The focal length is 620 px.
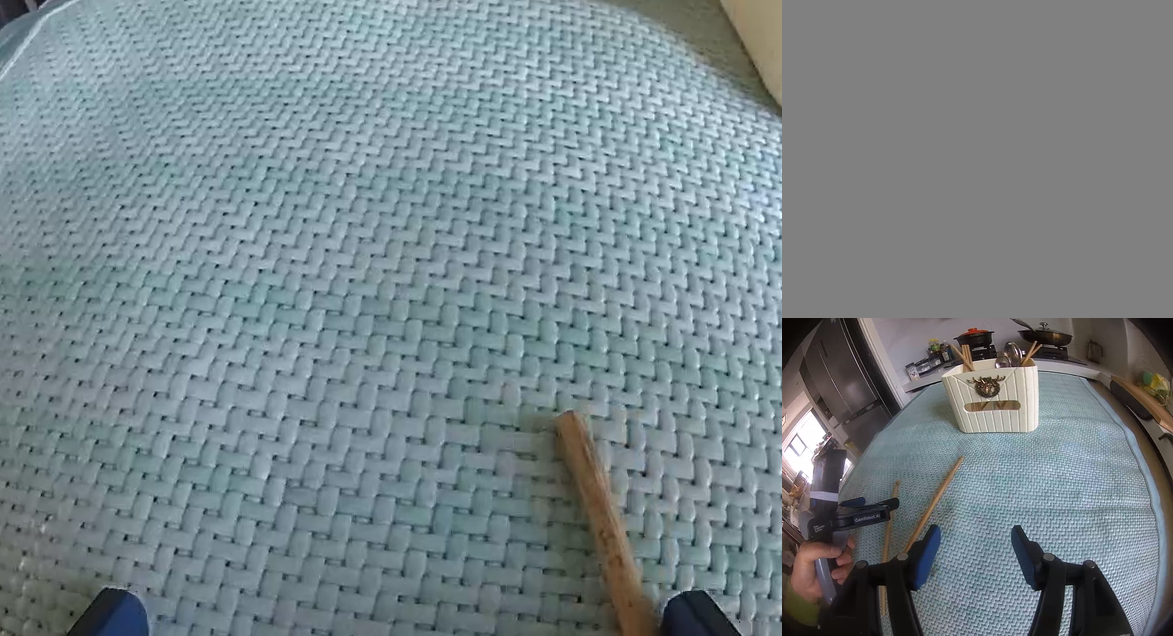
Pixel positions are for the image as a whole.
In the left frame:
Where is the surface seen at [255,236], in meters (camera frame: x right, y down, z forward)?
(-0.036, -0.022, 0.162)

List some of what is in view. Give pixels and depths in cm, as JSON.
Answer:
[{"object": "worktop", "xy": [303, 258], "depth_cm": 15.7}]

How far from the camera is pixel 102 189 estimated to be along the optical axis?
0.179 m

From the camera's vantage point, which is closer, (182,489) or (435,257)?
(182,489)

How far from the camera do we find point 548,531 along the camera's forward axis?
0.374 ft

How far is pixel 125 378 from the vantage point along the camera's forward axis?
0.139 m

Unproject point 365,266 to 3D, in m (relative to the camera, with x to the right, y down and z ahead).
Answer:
(-0.006, -0.013, 0.154)

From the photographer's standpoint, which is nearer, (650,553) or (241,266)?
(650,553)

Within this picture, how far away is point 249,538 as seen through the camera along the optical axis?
0.116m

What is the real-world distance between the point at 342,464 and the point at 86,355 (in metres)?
0.073

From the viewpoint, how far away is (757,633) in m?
0.098

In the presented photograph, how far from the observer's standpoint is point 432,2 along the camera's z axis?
22.4 centimetres

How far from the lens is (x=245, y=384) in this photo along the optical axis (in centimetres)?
13.7

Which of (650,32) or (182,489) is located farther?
(650,32)

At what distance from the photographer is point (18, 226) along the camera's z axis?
0.576 feet

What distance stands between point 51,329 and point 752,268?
0.631 feet
